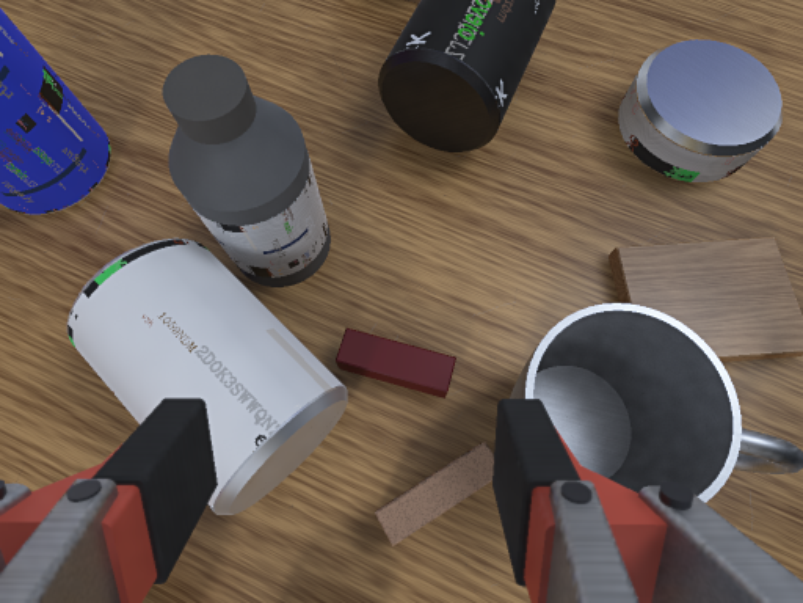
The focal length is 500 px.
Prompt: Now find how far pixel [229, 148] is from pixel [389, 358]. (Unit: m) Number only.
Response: 0.12

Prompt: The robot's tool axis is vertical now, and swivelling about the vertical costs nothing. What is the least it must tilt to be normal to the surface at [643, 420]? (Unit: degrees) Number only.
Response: 82

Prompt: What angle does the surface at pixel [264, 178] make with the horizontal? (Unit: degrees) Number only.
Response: 56

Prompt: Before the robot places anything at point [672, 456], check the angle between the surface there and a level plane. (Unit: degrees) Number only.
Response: 84

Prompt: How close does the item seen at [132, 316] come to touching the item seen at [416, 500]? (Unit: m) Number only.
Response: 0.04

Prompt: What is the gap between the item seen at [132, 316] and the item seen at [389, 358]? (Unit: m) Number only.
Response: 0.01

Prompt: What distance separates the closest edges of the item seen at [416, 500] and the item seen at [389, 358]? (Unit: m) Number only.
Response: 0.03

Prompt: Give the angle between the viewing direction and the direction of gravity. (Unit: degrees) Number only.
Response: 20

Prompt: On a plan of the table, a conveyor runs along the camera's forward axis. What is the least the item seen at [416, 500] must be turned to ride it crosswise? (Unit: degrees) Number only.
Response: 31

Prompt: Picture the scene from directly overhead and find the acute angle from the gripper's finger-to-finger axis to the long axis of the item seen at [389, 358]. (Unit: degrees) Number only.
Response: 15

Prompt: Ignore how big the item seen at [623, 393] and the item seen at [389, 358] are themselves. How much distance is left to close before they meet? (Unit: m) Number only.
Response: 0.03

